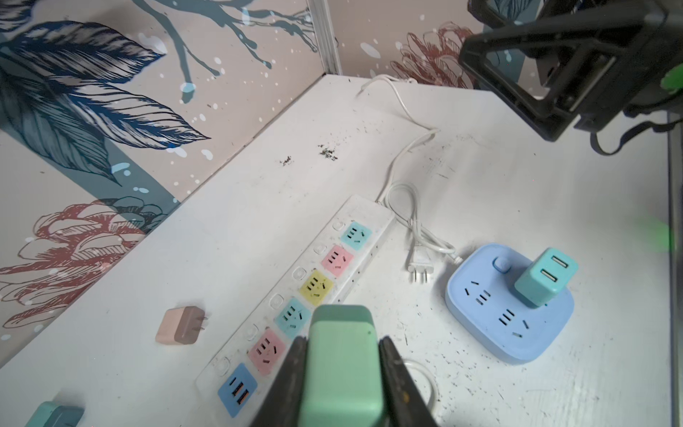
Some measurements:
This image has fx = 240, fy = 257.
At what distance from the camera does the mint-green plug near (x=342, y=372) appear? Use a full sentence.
The distance from the camera to the mint-green plug near (x=342, y=372) is 3 inches.
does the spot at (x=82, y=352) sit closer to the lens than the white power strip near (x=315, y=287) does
No.
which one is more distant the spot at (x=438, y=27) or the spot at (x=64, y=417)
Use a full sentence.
For the spot at (x=438, y=27) versus the spot at (x=64, y=417), the deeper object is the spot at (x=438, y=27).
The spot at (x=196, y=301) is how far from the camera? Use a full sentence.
The spot at (x=196, y=301) appears at a camera distance of 15 inches.
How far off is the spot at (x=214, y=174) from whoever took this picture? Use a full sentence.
The spot at (x=214, y=174) has a depth from the camera of 23 inches.
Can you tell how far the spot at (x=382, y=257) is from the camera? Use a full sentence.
Along the camera's viewing axis, the spot at (x=382, y=257) is 14 inches out.
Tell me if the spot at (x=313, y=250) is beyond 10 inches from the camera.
Yes.
